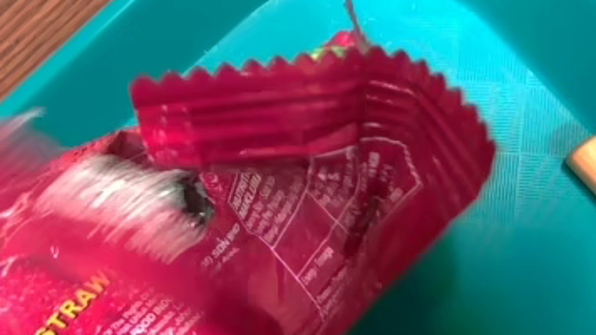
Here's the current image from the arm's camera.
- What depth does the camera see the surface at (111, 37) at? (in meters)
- About 0.108 meters.
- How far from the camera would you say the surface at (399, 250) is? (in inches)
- About 3.5 inches.
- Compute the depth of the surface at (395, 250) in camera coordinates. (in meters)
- About 0.090 meters.
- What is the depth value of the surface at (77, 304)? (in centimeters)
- About 8.8 centimeters.
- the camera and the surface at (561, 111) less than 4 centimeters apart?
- No.
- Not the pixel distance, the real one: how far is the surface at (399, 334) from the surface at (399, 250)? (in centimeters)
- About 1.9 centimeters.
